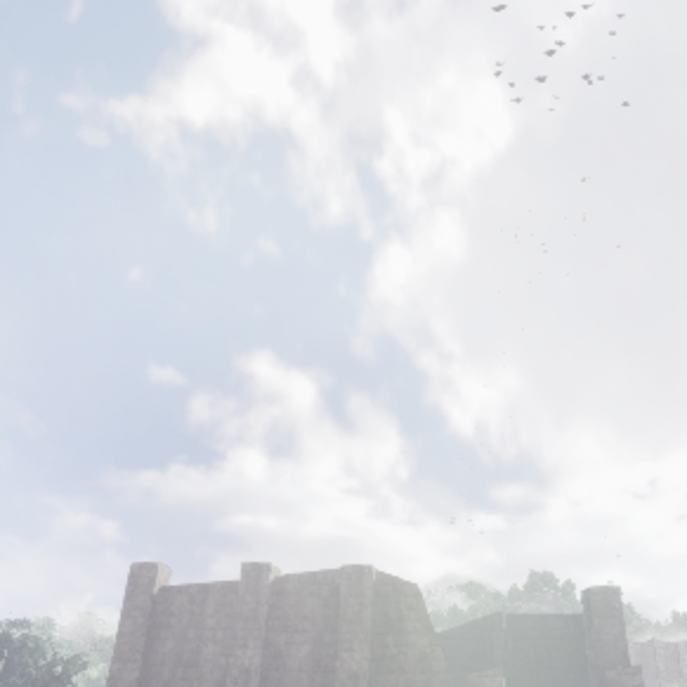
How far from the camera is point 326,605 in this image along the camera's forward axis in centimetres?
3028

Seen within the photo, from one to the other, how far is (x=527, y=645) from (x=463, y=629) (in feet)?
10.7

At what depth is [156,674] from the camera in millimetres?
30668

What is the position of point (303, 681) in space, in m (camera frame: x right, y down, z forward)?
(-1.34, 13.34, 29.00)

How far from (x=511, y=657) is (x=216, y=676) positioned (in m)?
14.5

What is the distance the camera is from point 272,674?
29.4 metres

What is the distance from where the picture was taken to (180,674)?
3040cm

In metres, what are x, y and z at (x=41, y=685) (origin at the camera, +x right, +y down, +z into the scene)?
(-14.37, 17.18, 38.27)

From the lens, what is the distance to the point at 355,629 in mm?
29143

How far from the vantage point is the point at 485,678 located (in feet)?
88.6

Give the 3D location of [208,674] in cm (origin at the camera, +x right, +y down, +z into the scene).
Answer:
(-505, 1337, 3010)

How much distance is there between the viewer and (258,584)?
31.1 meters

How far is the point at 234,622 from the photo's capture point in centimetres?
3052

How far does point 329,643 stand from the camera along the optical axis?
2948 cm
